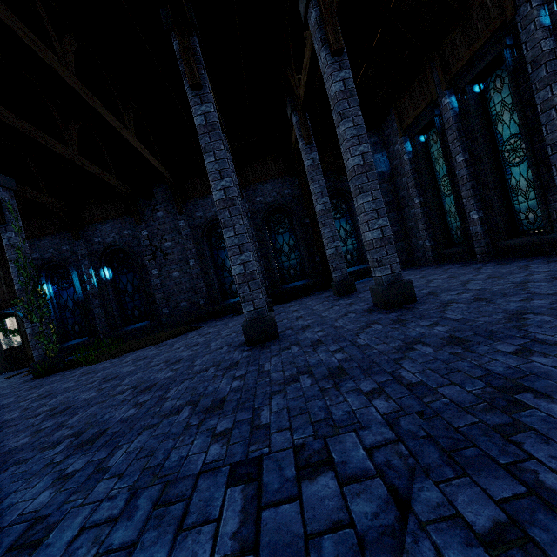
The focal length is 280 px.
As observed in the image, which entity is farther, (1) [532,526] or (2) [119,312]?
(2) [119,312]

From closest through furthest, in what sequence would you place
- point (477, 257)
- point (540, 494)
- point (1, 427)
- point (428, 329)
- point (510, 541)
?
point (510, 541)
point (540, 494)
point (428, 329)
point (1, 427)
point (477, 257)

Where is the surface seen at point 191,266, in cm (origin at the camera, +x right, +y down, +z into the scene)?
(-423, -57, 1348)

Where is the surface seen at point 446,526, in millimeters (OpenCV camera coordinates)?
(781, 1154, 1298)

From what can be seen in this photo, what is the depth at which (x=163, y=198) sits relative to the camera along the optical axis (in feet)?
44.2

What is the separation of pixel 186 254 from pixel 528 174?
1287cm

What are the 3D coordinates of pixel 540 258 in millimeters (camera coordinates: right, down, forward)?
(6798, -507, 7215)

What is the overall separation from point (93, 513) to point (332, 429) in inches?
73.0

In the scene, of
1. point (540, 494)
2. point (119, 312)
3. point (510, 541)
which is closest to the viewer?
point (510, 541)

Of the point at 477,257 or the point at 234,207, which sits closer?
the point at 234,207

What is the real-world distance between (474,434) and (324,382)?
1.58 metres

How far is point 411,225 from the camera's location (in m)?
13.3

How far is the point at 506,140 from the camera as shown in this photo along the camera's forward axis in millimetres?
8008

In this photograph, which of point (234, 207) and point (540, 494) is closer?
point (540, 494)

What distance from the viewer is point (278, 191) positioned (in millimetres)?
13641

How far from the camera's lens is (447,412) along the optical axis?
2.11 meters

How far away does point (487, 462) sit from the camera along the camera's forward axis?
158 centimetres

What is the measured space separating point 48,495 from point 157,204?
42.5 feet

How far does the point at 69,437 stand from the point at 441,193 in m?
13.2

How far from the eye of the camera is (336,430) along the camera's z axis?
2238 millimetres

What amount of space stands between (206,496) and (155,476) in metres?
0.62

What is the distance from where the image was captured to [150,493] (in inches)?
81.4

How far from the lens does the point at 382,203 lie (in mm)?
6016
